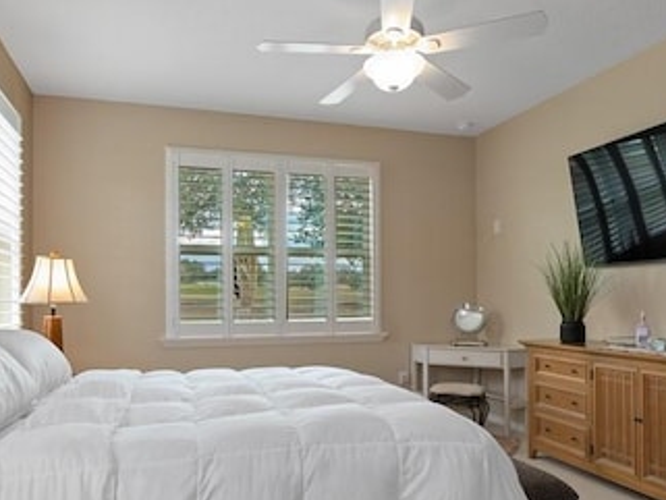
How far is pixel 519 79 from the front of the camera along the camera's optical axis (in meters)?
4.19

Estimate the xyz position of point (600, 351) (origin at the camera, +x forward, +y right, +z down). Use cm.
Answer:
(333, 157, 64)

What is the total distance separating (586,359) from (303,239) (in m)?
2.36

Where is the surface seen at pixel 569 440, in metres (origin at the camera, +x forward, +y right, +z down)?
(3.51, 1.51, 1.27)

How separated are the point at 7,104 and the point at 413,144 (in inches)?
136

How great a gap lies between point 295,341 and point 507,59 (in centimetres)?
261

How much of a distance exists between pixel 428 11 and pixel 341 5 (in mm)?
486

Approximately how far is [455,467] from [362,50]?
1.88 metres

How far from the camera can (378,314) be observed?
16.0 ft

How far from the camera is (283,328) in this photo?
451 cm

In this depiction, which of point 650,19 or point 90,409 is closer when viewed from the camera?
point 90,409

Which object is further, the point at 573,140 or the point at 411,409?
the point at 573,140

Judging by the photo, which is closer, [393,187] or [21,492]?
[21,492]

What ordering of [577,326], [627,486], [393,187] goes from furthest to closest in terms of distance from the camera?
[393,187] > [577,326] > [627,486]

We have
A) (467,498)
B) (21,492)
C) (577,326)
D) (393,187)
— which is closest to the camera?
(21,492)

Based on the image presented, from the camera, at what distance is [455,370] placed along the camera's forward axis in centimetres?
512

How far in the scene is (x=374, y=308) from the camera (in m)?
4.87

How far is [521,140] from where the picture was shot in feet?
16.1

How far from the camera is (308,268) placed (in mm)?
4690

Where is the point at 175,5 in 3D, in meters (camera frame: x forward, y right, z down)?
(2.91, -0.87, -1.30)

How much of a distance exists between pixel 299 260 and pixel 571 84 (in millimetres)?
2438

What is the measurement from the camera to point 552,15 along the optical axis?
10.8ft

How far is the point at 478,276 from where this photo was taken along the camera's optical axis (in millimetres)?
5303
